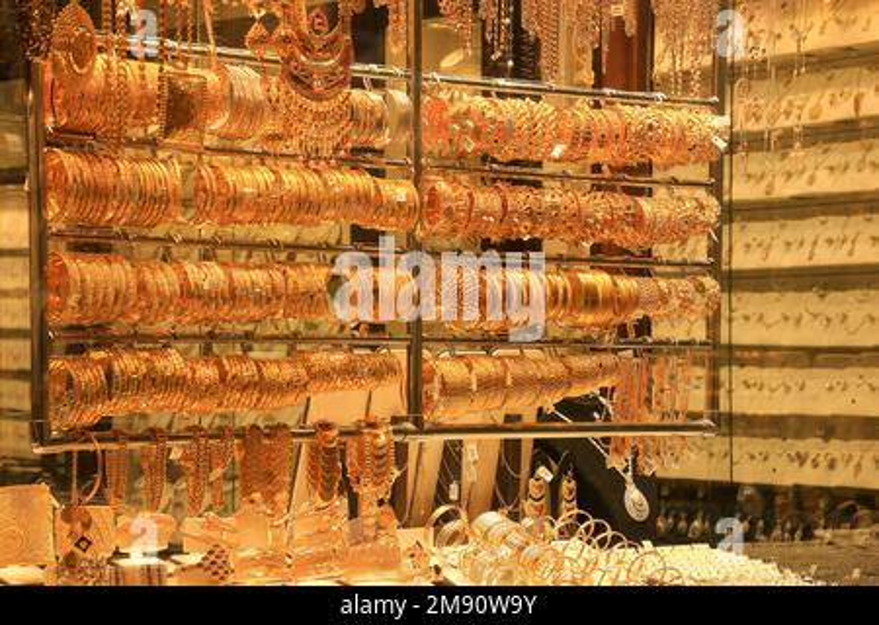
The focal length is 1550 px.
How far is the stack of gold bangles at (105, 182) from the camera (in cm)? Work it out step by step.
Edges: (44, 184), (181, 199)
Actual size ≈ 25.4 cm
Size in pixels = √((181 − 44)² + (199 − 184)²) = 138 px
Depth = focal length × actual size / size in pixels = 1550 × 25.4 / 138 = 285.3 cm
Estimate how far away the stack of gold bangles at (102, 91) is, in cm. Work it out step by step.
Edges: (45, 95), (158, 95)
Actual size ≈ 20.9 cm
Size in pixels = 158 − 45 = 113 px
Depth = focal length × actual size / size in pixels = 1550 × 20.9 / 113 = 286.7 cm
